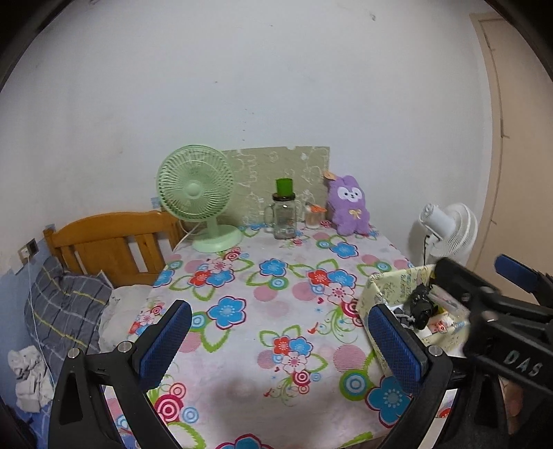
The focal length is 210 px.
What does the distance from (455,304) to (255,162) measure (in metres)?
0.686

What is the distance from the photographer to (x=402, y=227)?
0.864m

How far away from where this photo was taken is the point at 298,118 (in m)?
0.634

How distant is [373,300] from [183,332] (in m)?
0.294

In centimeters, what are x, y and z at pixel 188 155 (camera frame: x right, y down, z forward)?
(-21.9, -21.0, 45.6)

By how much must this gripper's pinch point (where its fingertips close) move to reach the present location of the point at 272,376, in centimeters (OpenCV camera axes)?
(-0.9, 17.2, 14.9)

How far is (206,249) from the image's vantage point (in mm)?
629

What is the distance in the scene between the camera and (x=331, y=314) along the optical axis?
390 millimetres

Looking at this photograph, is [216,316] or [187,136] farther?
[187,136]

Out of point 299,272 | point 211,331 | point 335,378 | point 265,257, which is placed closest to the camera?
point 335,378

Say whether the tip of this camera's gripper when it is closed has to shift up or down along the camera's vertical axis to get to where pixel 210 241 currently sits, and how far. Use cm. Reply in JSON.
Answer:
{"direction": "up", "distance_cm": 3.6}

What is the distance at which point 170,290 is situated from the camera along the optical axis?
0.466 metres

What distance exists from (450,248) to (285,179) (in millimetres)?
696

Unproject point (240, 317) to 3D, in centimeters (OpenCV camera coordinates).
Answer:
(-7.5, 14.8, 39.5)

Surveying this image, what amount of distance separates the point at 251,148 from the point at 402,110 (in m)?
0.624

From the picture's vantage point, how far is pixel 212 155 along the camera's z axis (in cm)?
47.2

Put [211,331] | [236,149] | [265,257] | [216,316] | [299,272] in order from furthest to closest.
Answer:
[236,149], [265,257], [299,272], [216,316], [211,331]

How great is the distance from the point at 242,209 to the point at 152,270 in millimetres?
487

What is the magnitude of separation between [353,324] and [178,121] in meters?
0.781

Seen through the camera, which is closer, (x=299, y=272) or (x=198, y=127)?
(x=299, y=272)

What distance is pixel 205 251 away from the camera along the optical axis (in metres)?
0.628

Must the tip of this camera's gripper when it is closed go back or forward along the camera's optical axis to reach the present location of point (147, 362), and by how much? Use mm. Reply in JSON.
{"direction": "back", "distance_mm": 69}

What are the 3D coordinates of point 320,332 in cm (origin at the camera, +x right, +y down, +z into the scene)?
(7.5, 16.3, 35.3)

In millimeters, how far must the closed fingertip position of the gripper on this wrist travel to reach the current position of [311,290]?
343

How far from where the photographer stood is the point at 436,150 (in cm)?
69.9

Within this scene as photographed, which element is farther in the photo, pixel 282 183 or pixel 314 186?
pixel 314 186

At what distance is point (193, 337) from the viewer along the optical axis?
34.6 cm
